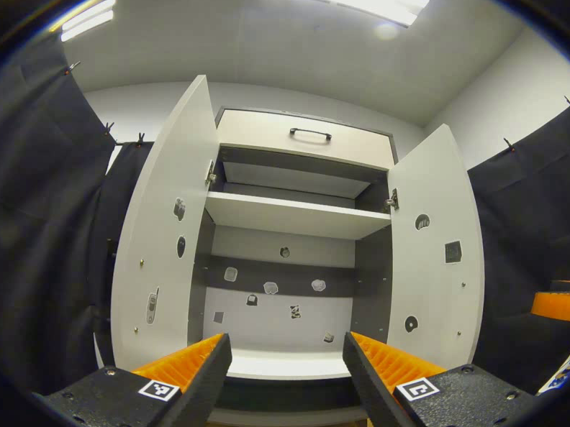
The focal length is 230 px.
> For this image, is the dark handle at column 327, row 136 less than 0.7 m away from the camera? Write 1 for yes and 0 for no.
1
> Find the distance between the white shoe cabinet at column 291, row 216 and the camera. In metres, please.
0.617
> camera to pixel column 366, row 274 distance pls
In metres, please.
0.688
